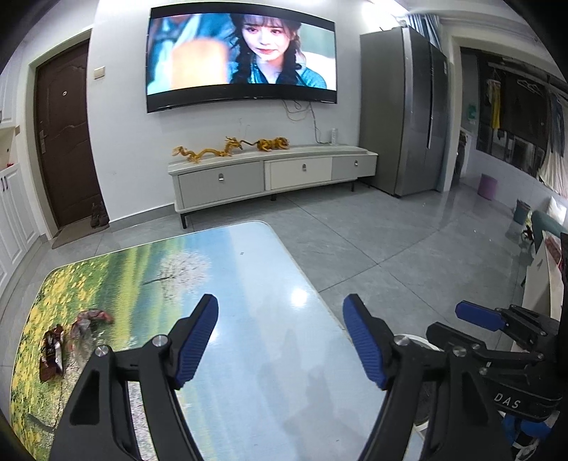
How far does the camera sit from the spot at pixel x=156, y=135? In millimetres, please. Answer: 1224mm.
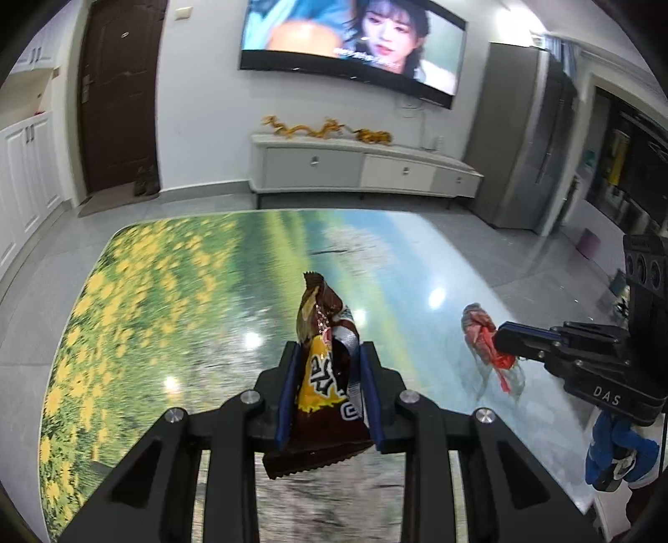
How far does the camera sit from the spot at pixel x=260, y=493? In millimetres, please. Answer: 126mm.
